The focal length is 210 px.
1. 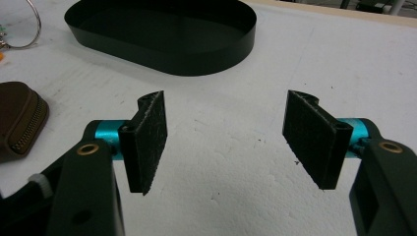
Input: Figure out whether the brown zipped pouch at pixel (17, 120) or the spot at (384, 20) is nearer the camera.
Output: The brown zipped pouch at pixel (17, 120).
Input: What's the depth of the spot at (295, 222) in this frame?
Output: 13.7 cm.
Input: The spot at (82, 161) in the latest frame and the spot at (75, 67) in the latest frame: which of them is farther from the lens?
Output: The spot at (75, 67) in the latest frame.
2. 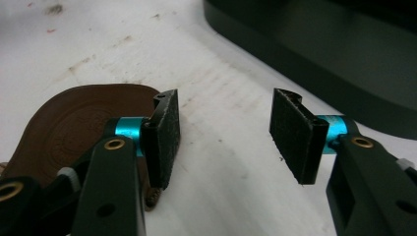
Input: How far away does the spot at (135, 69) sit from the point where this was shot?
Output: 21.5 cm.
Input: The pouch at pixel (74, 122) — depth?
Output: 14.8 cm.
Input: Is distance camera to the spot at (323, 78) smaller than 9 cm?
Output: No.
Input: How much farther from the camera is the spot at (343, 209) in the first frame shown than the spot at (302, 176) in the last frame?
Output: 5.6 cm.
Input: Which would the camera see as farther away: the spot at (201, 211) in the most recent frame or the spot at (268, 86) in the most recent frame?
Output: The spot at (268, 86) in the most recent frame.
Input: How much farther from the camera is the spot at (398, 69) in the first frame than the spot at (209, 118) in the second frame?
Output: 5.3 cm.
